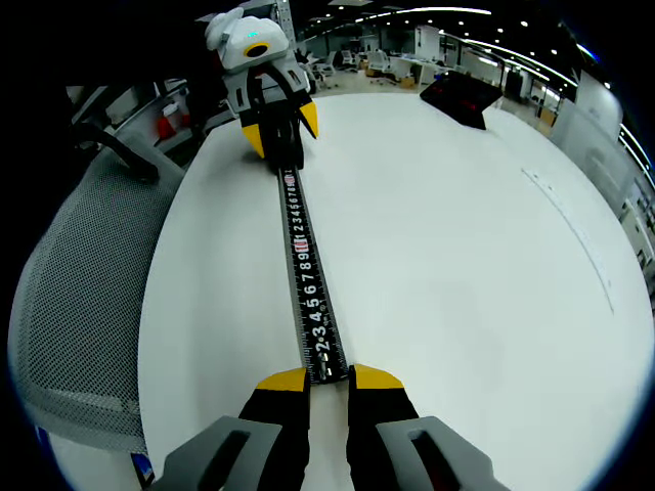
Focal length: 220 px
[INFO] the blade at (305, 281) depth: 15.2 cm
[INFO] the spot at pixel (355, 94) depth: 46.2 cm
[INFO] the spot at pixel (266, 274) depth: 17.4 cm
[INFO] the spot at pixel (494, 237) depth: 17.6 cm
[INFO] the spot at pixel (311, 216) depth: 20.6 cm
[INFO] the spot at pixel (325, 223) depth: 19.9 cm
